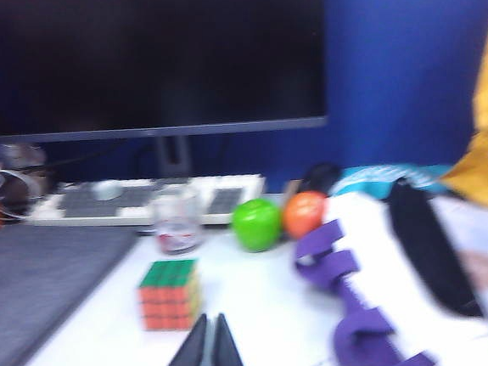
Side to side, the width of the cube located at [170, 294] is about 2.7 inches.
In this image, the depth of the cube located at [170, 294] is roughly 17.0 inches.
